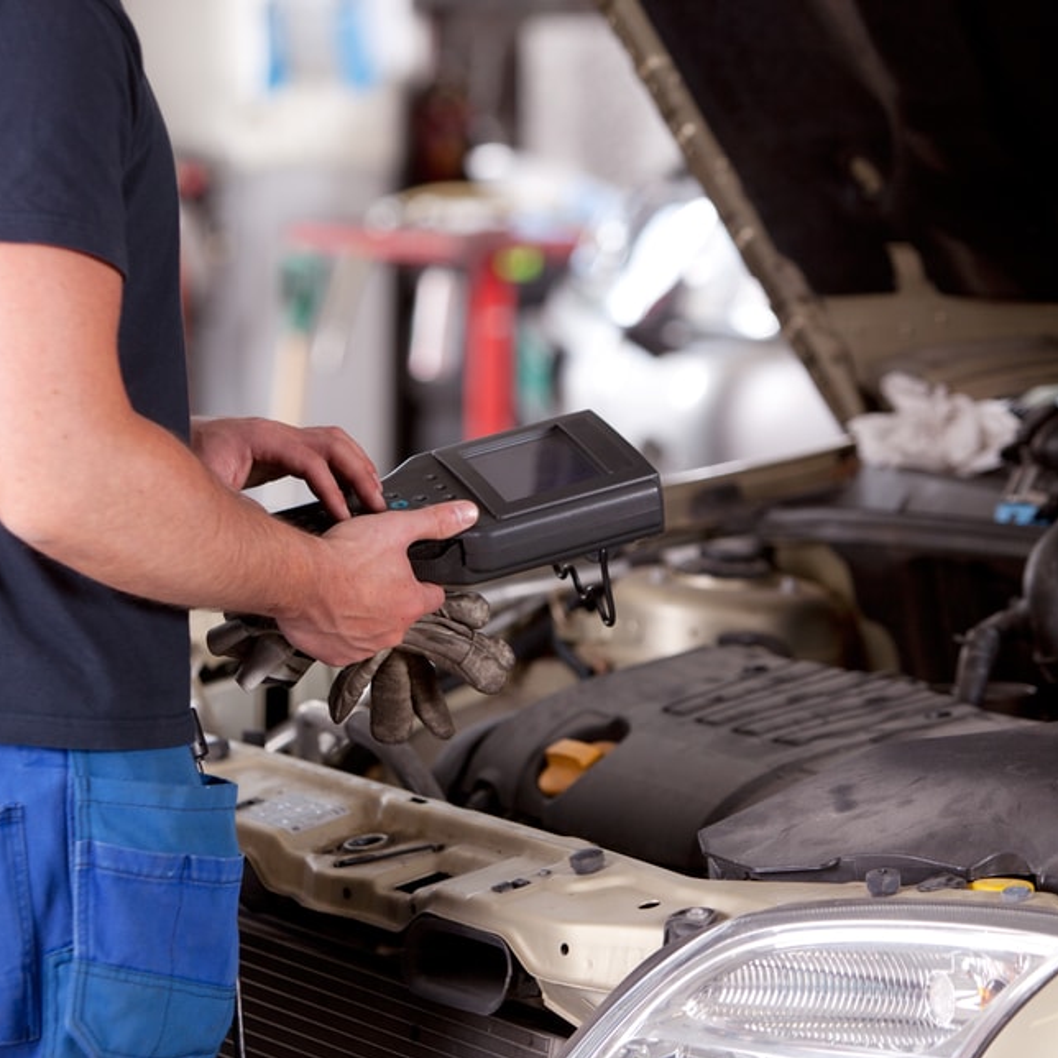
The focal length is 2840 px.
Which is the closer of the two, the white rag or the engine cover at <694, 745>?
A) the white rag B) the engine cover
B) the engine cover
Which has more distance from the camera: the spot at <915, 276> or the spot at <102, 50>?
A) the spot at <102, 50> B) the spot at <915, 276>
B) the spot at <915, 276>
What's the distance to the leather glove at <418, 671> from the camera position?
A) 4.43 m B) 2.20 m C) 3.12 m
B) 2.20 m
Estimate the camera's range to the black plastic casing.
A) 3.61 m B) 0.70 m C) 2.09 m D) 1.21 m
C) 2.09 m
distance camera the spot at <935, 940>
A) 7.04 m B) 3.65 m C) 1.89 m
C) 1.89 m
Report the point-to-point distance between the engine cover at <694, 745> and the leather glove at <418, 671>.
A) 0.30 m B) 0.06 m C) 0.14 m D) 0.65 m
A) 0.30 m
Depth to the spot at <989, 51>, please.
A) 11.37 m B) 2.67 m C) 5.51 m
B) 2.67 m
